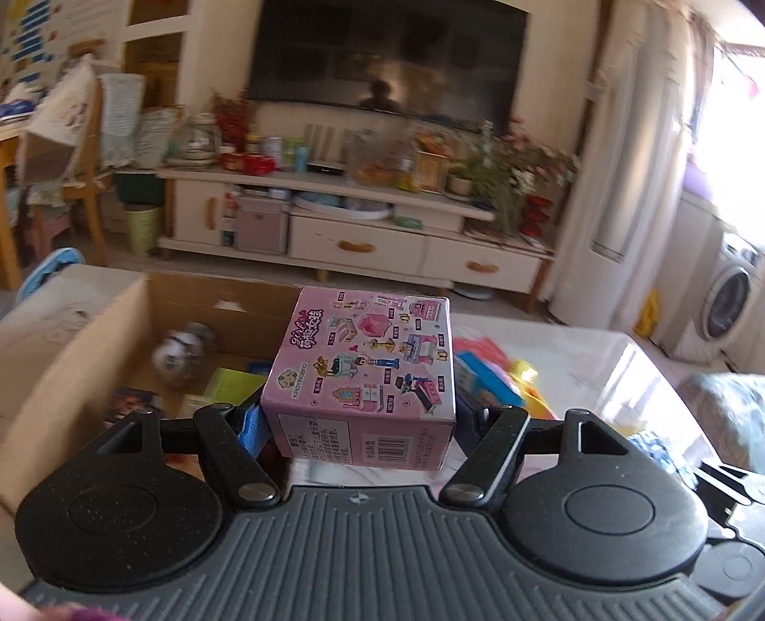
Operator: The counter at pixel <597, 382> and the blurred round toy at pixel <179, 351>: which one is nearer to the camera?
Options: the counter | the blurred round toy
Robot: the blurred round toy
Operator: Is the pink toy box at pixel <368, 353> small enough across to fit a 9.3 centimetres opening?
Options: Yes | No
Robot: Yes
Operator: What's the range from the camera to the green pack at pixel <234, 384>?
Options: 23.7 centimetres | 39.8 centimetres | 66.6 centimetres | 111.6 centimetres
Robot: 23.7 centimetres
